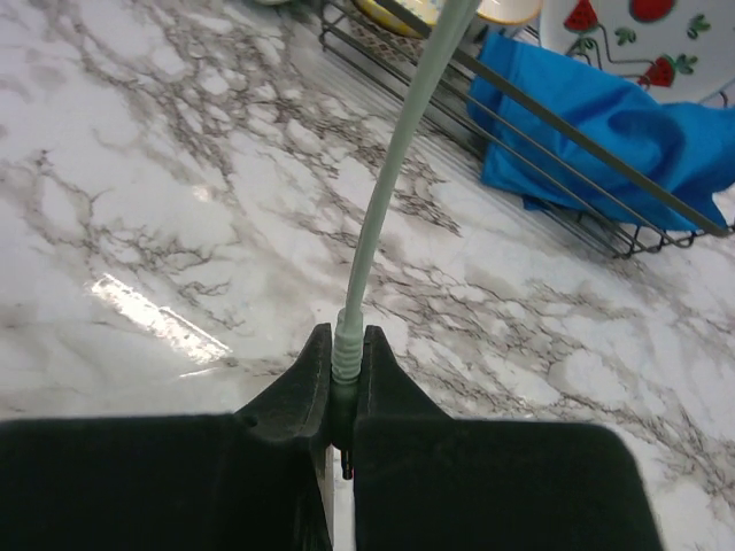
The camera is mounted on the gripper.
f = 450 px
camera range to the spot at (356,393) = 9.7 cm
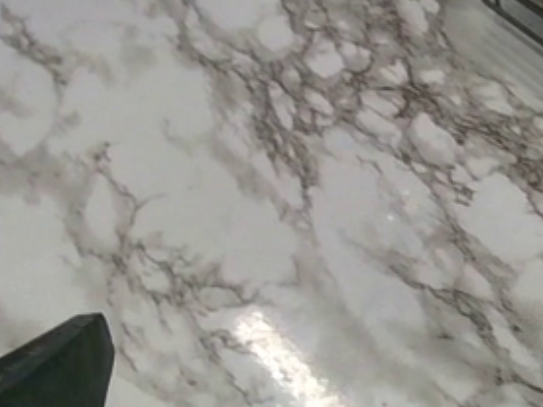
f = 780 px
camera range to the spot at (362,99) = 47.6 cm
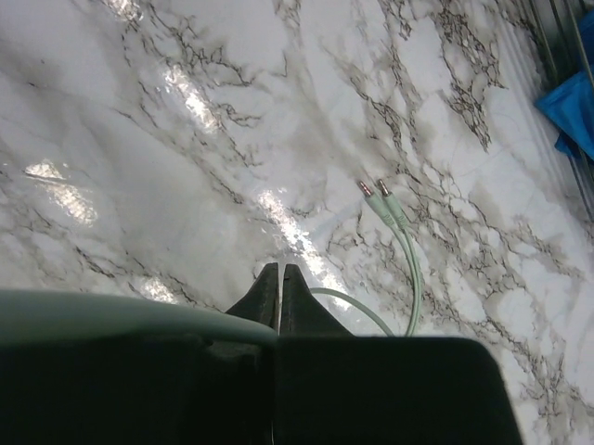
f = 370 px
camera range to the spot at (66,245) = 23.5 cm
